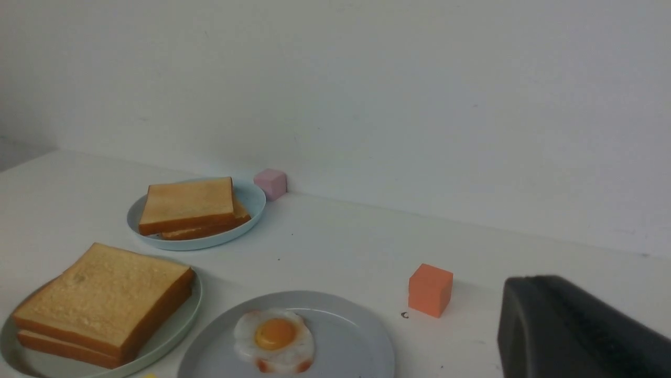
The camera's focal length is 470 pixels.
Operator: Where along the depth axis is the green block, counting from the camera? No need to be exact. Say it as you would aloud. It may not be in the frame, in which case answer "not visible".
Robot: not visible
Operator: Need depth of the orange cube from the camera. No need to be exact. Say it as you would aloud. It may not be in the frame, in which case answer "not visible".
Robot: nineteen inches
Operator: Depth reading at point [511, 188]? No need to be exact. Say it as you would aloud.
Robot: twenty-four inches
